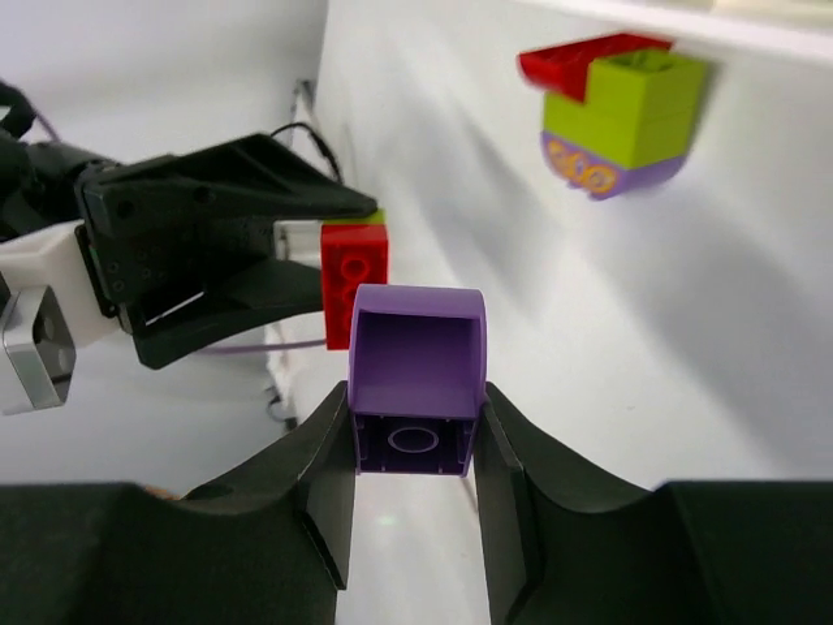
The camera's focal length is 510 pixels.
<question>If objects in the photo were listed from top to bottom, which of the smooth yellow-green brick seen at x=643, y=85 or the purple studded brick seen at x=418, y=337 would come earlier?</question>
<answer>The smooth yellow-green brick</answer>
<question>Looking from the camera, on which side of the purple studded brick seen at x=418, y=337 would you fail to find the smooth yellow-green brick seen at x=643, y=85, left or right?</question>
<answer>Left</answer>
<question>If the arm slides the purple studded brick seen at x=418, y=337 to the left in the image, does that move it toward or away from the smooth yellow-green brick seen at x=643, y=85?</question>
<answer>Away from</answer>
<question>If the photo were read like a map with north at the top, which of the smooth yellow-green brick seen at x=643, y=85 or the purple studded brick seen at x=418, y=337 would be further north?</question>
<answer>The smooth yellow-green brick</answer>
